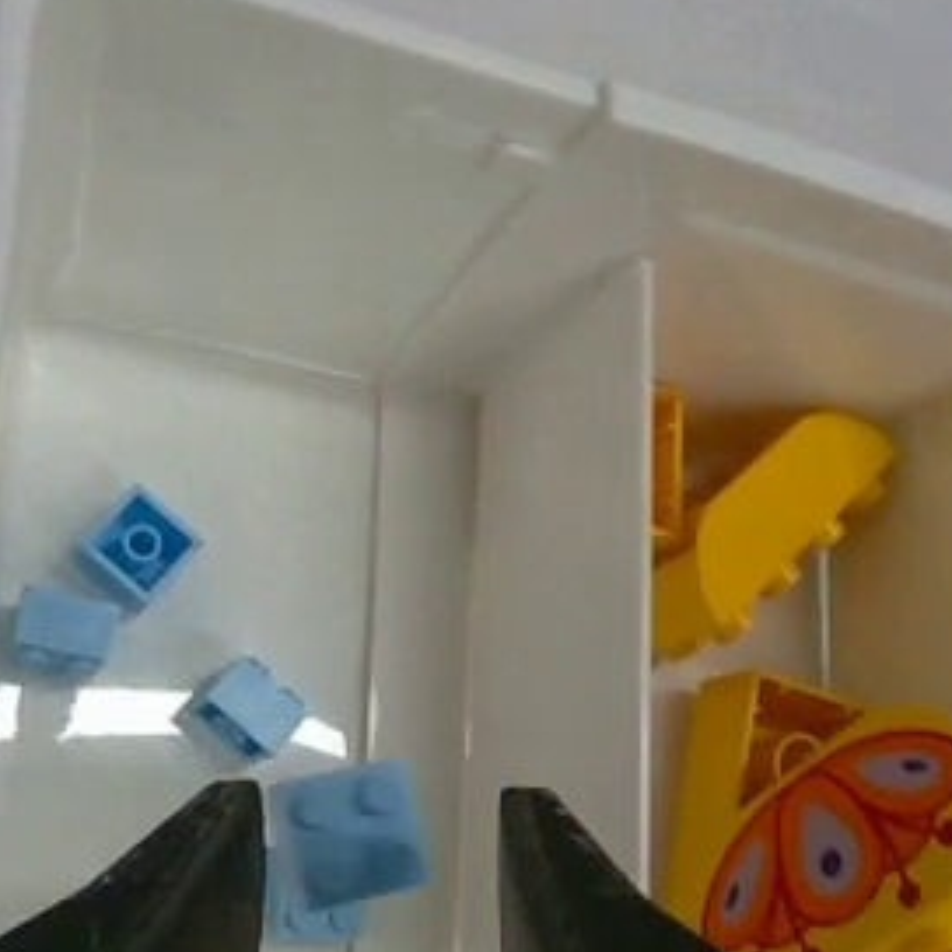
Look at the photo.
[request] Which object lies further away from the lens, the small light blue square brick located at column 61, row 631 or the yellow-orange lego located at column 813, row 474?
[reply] The yellow-orange lego lies farther out.
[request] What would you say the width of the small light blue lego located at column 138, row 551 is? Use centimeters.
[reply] Best guess: 1.6 centimeters.
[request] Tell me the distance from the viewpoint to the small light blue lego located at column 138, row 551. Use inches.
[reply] The depth is 9.7 inches.
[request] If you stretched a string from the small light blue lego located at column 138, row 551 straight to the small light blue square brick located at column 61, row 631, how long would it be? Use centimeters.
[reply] Approximately 2.5 centimeters.
